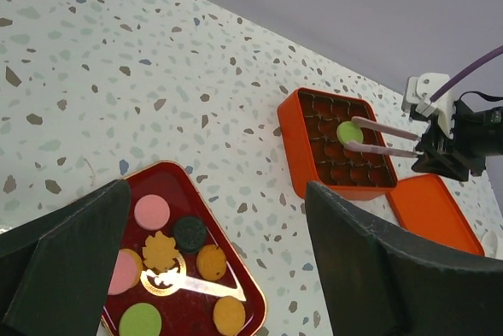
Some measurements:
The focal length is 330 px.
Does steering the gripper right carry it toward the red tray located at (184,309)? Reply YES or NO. NO
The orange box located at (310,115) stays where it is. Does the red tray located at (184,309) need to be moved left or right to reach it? right
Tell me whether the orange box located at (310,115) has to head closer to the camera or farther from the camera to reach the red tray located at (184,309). closer
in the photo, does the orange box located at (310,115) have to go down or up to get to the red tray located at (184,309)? down
